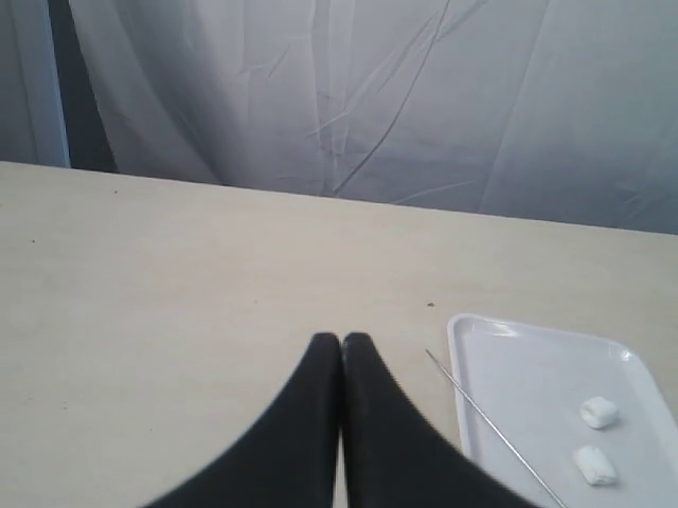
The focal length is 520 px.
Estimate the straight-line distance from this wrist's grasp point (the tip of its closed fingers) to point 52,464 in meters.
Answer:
0.323

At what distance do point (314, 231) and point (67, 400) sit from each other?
1.064 ft

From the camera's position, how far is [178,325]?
47.1 centimetres

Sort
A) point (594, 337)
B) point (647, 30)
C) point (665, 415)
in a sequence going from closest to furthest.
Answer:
point (665, 415)
point (594, 337)
point (647, 30)

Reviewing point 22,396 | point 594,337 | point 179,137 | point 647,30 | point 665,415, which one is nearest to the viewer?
point 22,396

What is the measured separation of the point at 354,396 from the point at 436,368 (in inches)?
16.25

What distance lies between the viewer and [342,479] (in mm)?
104

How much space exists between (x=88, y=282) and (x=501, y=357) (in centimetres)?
40.0

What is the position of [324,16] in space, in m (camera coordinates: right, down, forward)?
(-0.018, -0.294, 0.719)

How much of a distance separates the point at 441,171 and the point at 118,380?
0.597 metres

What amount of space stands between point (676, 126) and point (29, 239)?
0.889 m

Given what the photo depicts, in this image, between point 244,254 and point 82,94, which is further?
point 82,94

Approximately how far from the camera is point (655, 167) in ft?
2.774

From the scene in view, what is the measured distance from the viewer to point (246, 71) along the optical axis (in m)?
0.771

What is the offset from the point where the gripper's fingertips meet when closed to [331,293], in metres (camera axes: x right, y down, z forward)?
(-0.008, 0.034, 0.423)

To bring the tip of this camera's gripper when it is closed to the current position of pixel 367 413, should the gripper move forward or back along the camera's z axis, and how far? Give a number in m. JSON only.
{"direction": "back", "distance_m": 0.037}

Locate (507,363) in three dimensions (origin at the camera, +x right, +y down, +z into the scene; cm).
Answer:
(16.1, 12.6, 49.7)

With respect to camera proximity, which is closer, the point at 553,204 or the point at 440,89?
the point at 440,89

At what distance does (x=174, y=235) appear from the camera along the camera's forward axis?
58.0cm

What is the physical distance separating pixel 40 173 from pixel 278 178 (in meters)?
0.347

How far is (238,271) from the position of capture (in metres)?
0.546

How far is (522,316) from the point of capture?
0.564 metres

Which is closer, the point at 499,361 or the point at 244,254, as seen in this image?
the point at 499,361

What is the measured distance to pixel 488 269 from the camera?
630 mm

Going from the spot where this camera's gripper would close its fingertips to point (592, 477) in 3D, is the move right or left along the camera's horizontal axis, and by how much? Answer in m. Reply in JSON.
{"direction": "right", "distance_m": 0.191}

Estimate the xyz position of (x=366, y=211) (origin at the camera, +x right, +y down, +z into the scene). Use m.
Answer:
(0.038, -0.026, 0.695)

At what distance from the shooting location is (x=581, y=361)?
515 mm
